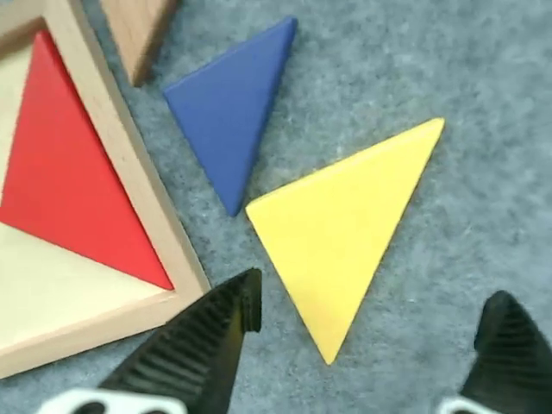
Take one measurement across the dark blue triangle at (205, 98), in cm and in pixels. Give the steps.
Physical size: about 3.2 cm
Endpoints: (168, 87), (267, 118)
Size in pixels = sqrt((267 - 168)^2 + (118 - 87)^2) = 104 px
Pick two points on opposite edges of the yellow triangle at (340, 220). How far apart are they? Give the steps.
Physical size: about 4.2 cm
Endpoints: (275, 189), (388, 243)
Size in pixels = sqrt((388 - 275)^2 + (243 - 189)^2) = 125 px
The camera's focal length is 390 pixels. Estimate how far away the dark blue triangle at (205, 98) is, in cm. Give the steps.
Distance from the camera = focal length * physical size / size in pixels = 390 * 3.2 / 104 = 12.0 cm
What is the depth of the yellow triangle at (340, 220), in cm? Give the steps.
Distance from the camera = focal length * physical size / size in pixels = 390 * 4.2 / 125 = 13.1 cm
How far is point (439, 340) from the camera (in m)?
0.146
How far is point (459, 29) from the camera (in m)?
0.117
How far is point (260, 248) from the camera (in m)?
0.143
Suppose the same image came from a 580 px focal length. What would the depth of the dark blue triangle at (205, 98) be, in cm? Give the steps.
Distance from the camera = focal length * physical size / size in pixels = 580 * 3.2 / 104 = 17.8 cm
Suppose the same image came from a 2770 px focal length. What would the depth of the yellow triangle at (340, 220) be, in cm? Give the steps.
Distance from the camera = focal length * physical size / size in pixels = 2770 * 4.2 / 125 = 93.1 cm
